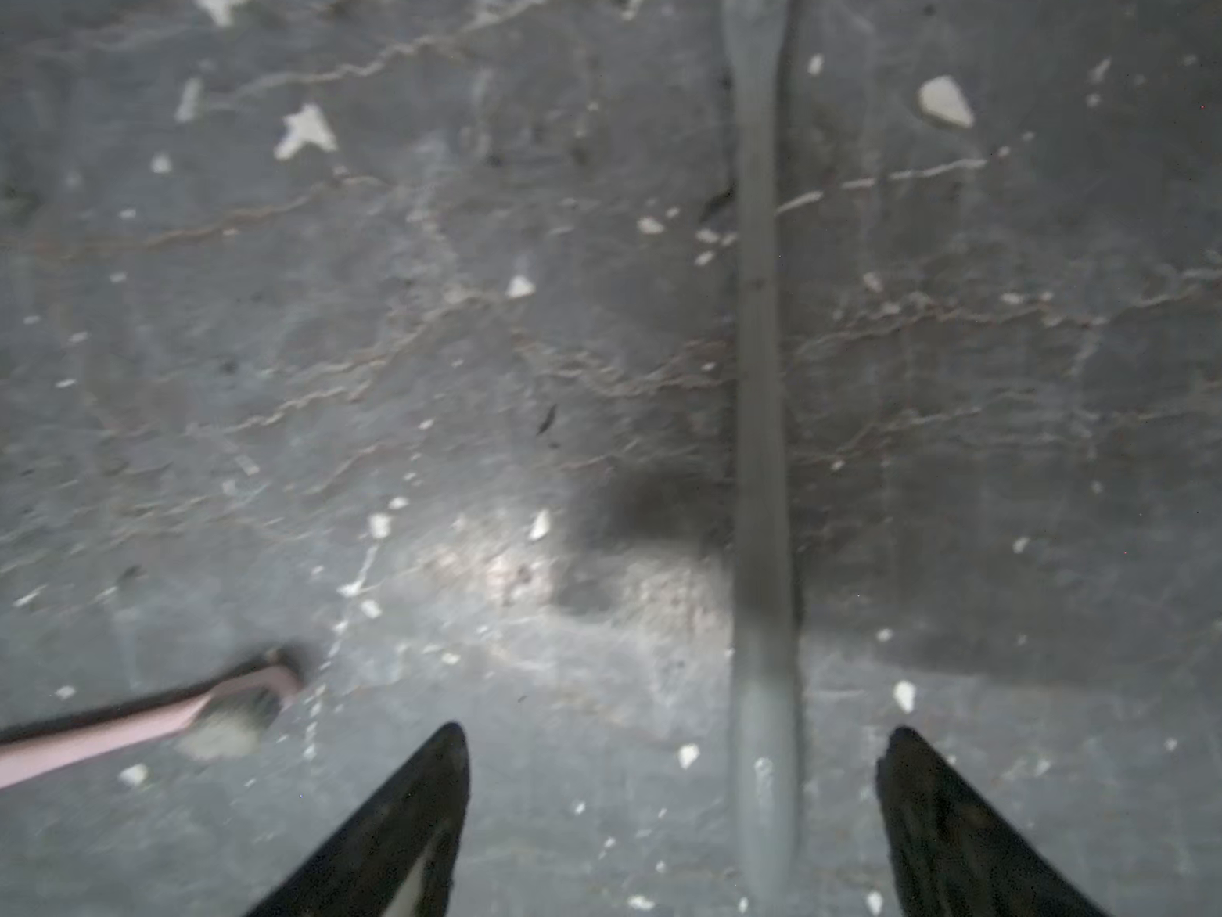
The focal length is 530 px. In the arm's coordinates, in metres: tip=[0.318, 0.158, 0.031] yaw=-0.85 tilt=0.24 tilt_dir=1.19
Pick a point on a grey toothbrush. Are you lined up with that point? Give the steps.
Grey toothbrush: pixel (760, 657)
Going straight down, the gripper lands at: (697, 668)
Error right in the picture ≈ 0.013 m
Error up in the picture ≈ 0.003 m
Picture right, in the arm's axes = (cos(yaw), sin(yaw)) = (cos(-0.85), sin(-0.85)) = (0.660, -0.751)
Picture up, in the arm's axes = (-sin(yaw), cos(yaw)) = (0.751, 0.660)
Move = error right · picture right + error up · picture up = 0.013 · (0.660, -0.751) + 0.003 · (0.751, 0.660) = (0.011, -0.008) m
New position = tip + move = (0.318, 0.158) + (0.011, -0.008) = (0.329, 0.150) m
Length of the move = √(0.011² + (-0.008)²) = 0.014 m
Lined up (within 0.02 m)? 0.014 < 0.02, so yes
